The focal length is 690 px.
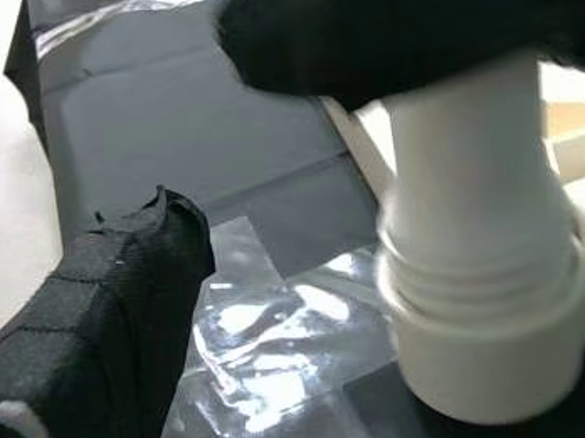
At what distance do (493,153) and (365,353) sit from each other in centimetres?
9.3

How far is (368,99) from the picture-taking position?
11.3cm

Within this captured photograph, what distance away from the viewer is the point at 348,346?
21.9cm

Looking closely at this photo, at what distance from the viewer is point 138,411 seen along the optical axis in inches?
3.20

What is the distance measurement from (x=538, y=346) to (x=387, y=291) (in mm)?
40

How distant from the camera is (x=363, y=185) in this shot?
0.292 metres

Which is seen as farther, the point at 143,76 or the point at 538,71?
the point at 143,76

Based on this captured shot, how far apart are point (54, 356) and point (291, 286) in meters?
0.184

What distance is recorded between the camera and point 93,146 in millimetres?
377

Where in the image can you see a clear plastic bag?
[256, 326]

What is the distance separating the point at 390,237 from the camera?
17.3cm

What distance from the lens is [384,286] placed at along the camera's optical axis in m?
0.182

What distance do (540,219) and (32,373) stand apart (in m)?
0.121

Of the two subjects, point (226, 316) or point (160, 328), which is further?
point (226, 316)

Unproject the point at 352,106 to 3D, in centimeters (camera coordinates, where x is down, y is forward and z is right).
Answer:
(-1.9, 11.6, 1.0)

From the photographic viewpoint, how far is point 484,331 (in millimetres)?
162

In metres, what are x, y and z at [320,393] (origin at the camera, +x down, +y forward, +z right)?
(0.051, 0.207, 0.009)
